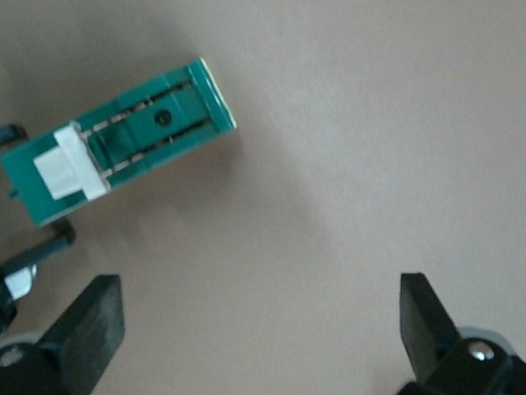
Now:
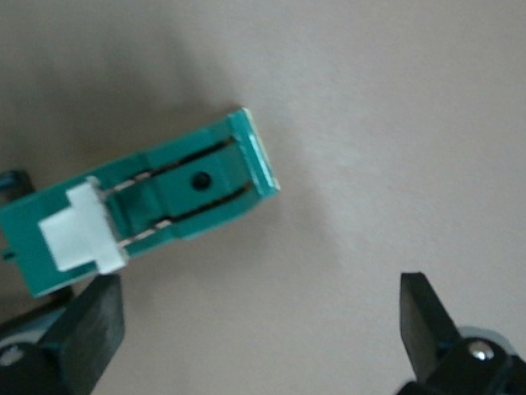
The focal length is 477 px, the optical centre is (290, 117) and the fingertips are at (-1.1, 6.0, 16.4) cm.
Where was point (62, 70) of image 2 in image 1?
[46, 38]
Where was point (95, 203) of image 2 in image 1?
[77, 142]
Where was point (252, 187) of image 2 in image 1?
[210, 122]
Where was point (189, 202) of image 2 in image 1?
[155, 136]
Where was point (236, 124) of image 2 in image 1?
[193, 71]
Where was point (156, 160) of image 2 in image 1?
[125, 103]
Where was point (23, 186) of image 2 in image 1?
[20, 137]
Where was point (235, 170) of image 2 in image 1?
[192, 107]
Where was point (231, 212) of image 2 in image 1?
[191, 142]
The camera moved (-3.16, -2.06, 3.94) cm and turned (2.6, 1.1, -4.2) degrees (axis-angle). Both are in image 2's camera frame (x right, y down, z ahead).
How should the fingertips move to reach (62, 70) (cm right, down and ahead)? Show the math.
Match in image 1: (46, 38)
Lens distortion: small
Corrected for the turn = (46, 38) rotated by (-2.6, -1.1, 4.2) degrees = (42, 41)
Parallax in y = 41 - 70 = -29 px
Pixels from centre = 41 - 117 = -76 px
Depth = (focal length * move down - pixels from centre * move ahead) / parallax = (477 * (-2.06) - (-76) * 3.94) / (-29) = (-982.62 - (-299.44)) / (-29) = -683.18 / (-29) = 23.6 cm
Right of the camera = (x - centre x) * depth / focal length = (62 - 290) * 23.6 / 477 = -11.3 cm
Down from the camera = (y - centre y) * depth / focal length = (70 - 117) * 23.6 / 477 = -2.3 cm
Offset = (right, down, depth) - fingertips = (-11.3, -2.3, 23.6) - (-1.1, 6.0, 16.4) = (-10.2, -8.3, 7.2) cm
Between the fingers? no
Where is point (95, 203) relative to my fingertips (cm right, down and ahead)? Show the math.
Match in image 1: (77, 142)
Lens distortion: small
Corrected for the turn = (77, 142) rotated by (-2.6, -1.1, 4.2) degrees = (63, 148)
Parallax in y = 148 - 203 = -55 px
Pixels from centre = 148 - 117 = 31 px
Depth = (focal length * move down - pixels from centre * move ahead) / parallax = (477 * (-2.06) - 31 * 3.94) / (-55) = (-982.62 - 122.14) / (-55) = -1104.76 / (-55) = 20.1 cm
Right of the camera = (x - centre x) * depth / focal length = (95 - 290) * 20.1 / 477 = -8.2 cm
Down from the camera = (y - centre y) * depth / focal length = (203 - 117) * 20.1 / 477 = 3.6 cm
Offset = (right, down, depth) - fingertips = (-8.2, 3.6, 20.1) - (-1.1, 6.0, 16.4) = (-7.1, -2.4, 3.7) cm
Between the fingers? no
